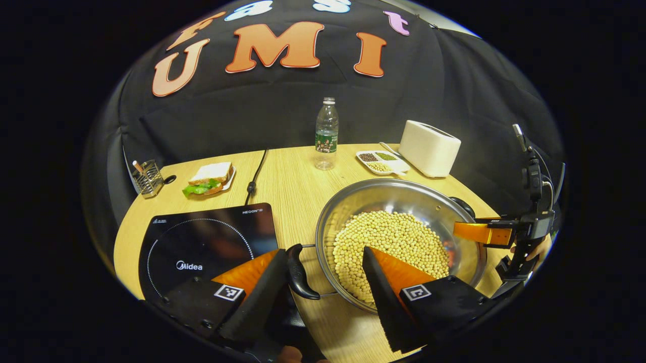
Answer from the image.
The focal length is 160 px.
<question>Does pixel (x=378, y=66) fall at a range of less than 36 cm from the camera?
A: Yes
B: No</question>
<answer>B</answer>
<question>What depth would a depth sensor at the camera report for pixel (x=314, y=256)?
A: 16 cm
B: 32 cm
C: 22 cm</question>
<answer>C</answer>
<question>So how far away from us is the sandwich near (x=210, y=177) in this picture?
A: 114 cm
B: 62 cm
C: 34 cm</question>
<answer>C</answer>
<question>What's the depth to pixel (x=262, y=119)?
A: 94 cm
B: 29 cm
C: 169 cm
D: 53 cm</question>
<answer>D</answer>
<question>What's the distance from my viewpoint to pixel (x=355, y=149)?
A: 63 cm
B: 30 cm
C: 14 cm</question>
<answer>A</answer>
<question>How far away from the viewer does pixel (x=433, y=157) sit?
A: 89 cm
B: 42 cm</question>
<answer>B</answer>
